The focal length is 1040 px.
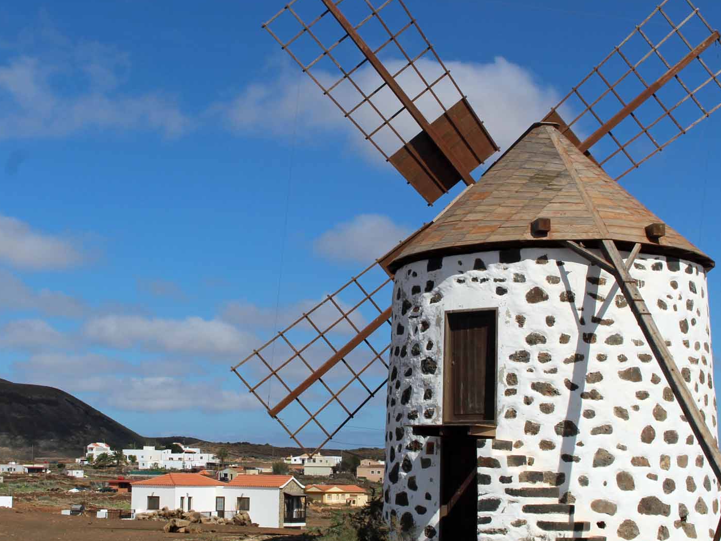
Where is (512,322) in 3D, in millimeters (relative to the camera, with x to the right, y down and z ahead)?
(1886, 642, 12985)

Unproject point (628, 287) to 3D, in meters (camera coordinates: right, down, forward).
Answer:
(3.08, 0.20, 12.07)

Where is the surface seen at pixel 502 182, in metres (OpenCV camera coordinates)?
(2.05, -1.28, 15.10)

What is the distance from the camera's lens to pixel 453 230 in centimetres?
1410

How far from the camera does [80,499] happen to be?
4823 cm

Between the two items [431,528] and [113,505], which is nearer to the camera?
[431,528]

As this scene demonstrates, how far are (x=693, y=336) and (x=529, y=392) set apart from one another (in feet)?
8.56

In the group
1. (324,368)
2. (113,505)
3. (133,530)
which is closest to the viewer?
(324,368)

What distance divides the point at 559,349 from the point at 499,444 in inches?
53.3

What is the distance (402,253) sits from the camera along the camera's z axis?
1481cm

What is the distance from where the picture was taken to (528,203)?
14.1 metres

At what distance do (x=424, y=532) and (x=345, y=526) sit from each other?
1.54 m

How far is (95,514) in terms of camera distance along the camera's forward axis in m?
35.6

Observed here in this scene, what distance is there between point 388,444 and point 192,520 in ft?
57.1

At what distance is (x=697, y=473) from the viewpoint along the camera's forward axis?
43.2ft

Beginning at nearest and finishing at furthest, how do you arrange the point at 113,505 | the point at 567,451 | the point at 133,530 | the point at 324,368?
the point at 567,451 → the point at 324,368 → the point at 133,530 → the point at 113,505

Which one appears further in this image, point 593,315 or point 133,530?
point 133,530

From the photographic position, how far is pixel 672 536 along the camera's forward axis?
12.7m

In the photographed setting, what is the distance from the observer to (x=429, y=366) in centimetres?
1372

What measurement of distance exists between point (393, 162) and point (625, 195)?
162 inches

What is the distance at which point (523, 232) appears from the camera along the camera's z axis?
1327 cm

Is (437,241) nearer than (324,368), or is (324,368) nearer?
(437,241)

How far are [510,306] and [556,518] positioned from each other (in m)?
2.60
